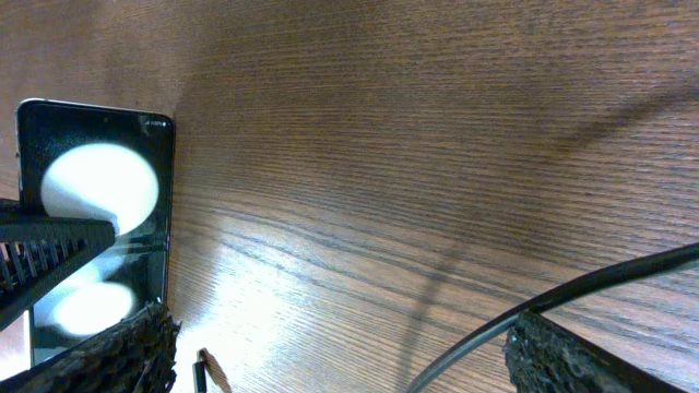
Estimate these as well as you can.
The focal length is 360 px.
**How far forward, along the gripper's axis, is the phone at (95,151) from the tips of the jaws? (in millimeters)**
115 millimeters

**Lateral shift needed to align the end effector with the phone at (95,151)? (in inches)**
left by 5.5 inches

